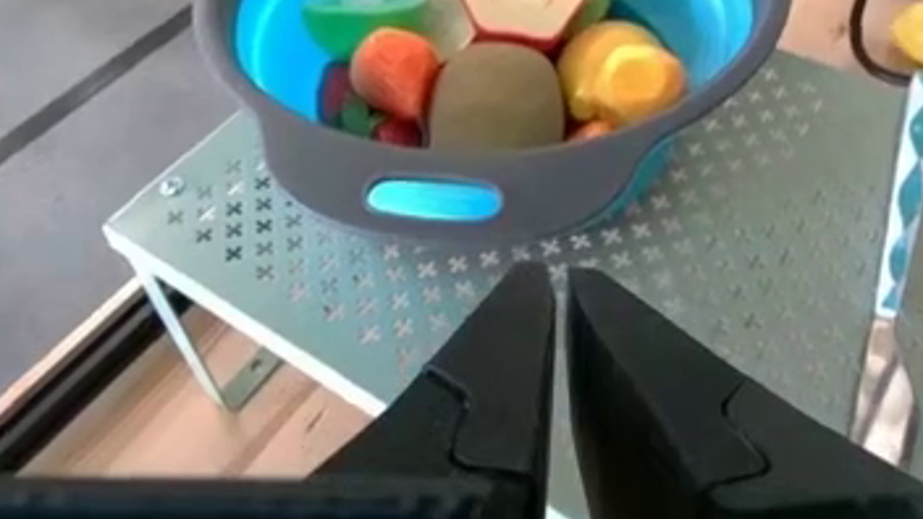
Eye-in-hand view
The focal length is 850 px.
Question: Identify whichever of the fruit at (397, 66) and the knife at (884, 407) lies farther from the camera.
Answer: The fruit.

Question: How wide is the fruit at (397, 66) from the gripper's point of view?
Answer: 1.2 inches.

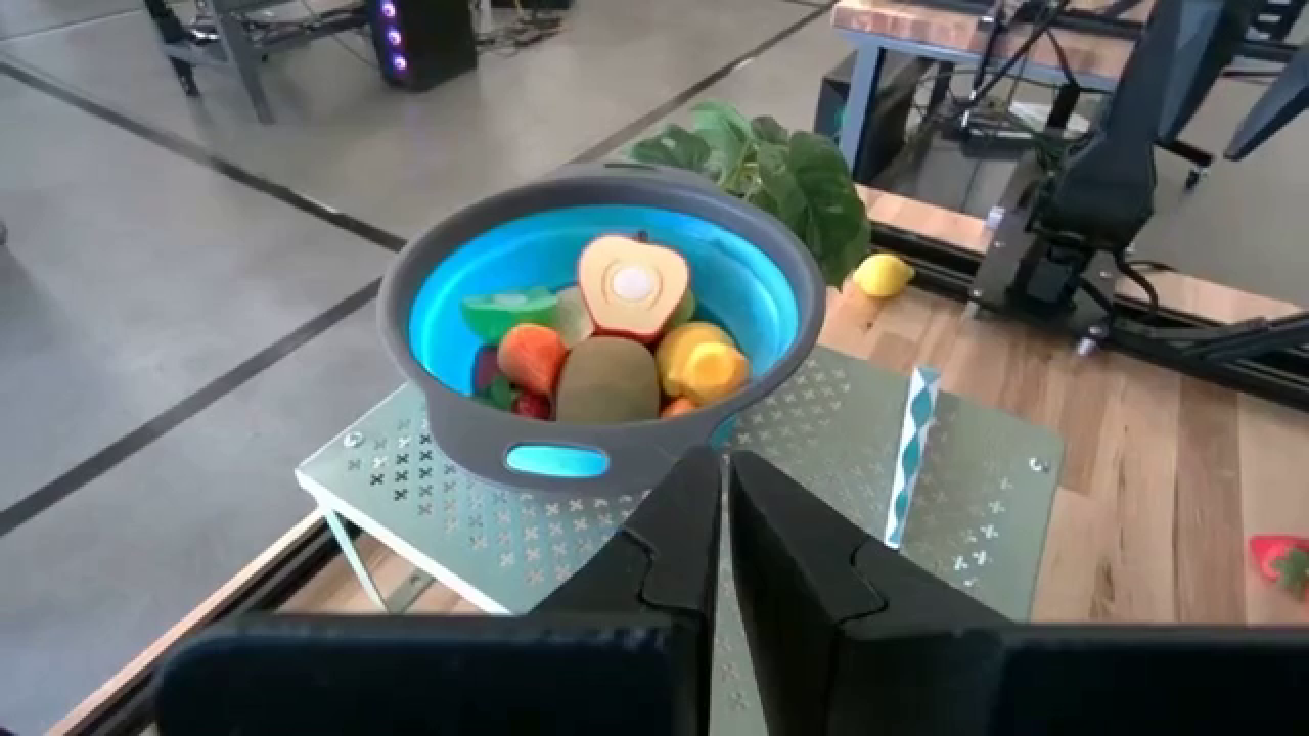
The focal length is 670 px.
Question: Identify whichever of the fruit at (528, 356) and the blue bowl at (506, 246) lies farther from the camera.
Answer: The blue bowl.

